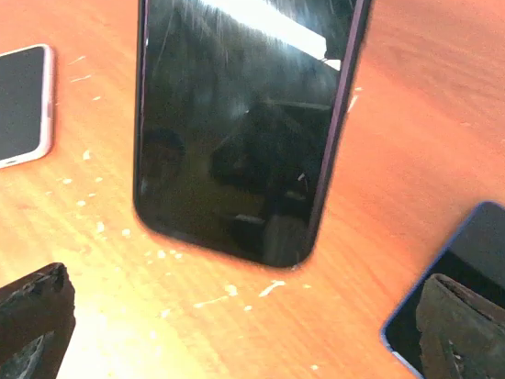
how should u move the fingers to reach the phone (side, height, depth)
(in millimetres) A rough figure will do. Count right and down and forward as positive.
[-2, -35, 48]
